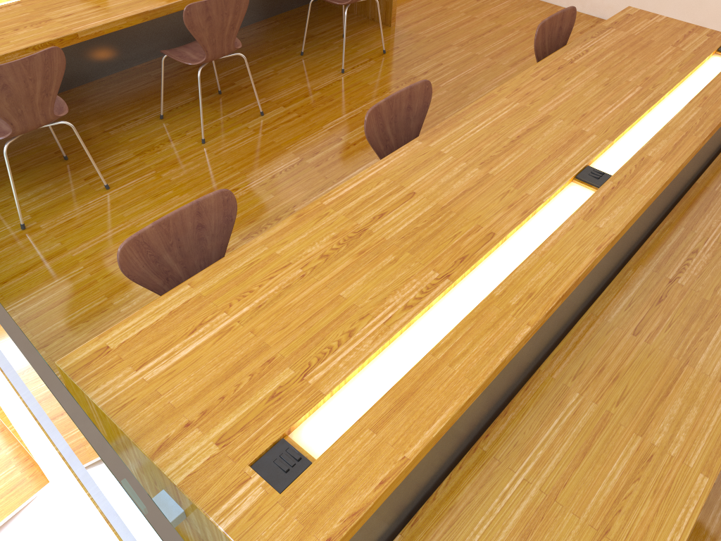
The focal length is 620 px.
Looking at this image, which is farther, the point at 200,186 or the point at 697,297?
the point at 200,186

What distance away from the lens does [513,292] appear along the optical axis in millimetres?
1639

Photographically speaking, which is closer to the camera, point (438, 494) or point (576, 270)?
point (438, 494)

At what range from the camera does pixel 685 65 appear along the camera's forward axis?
8.91ft

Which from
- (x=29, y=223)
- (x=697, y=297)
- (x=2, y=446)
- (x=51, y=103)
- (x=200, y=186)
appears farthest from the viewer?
(x=2, y=446)

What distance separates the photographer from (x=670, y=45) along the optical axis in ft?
9.43

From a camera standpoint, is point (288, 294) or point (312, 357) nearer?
point (312, 357)

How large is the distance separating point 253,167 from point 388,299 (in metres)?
1.71

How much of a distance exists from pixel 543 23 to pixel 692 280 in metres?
1.34

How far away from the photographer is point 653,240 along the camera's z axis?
232 cm

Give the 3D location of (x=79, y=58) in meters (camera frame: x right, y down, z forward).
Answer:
(-1.61, -1.22, 3.58)

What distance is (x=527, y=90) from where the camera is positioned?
2.49 metres

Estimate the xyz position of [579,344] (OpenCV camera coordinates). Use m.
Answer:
(0.68, 0.23, 1.93)

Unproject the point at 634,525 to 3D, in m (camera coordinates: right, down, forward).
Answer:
(0.66, 0.62, 1.51)

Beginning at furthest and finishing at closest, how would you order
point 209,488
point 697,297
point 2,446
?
point 2,446 > point 697,297 > point 209,488

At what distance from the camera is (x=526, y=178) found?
2.03 m

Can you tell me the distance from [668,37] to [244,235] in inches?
85.9

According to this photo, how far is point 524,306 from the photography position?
1605mm

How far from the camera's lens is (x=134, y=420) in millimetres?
1317

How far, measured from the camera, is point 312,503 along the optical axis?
1195mm

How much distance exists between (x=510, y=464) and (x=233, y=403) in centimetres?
74

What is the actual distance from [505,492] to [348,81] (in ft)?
9.40

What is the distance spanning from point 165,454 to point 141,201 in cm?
185
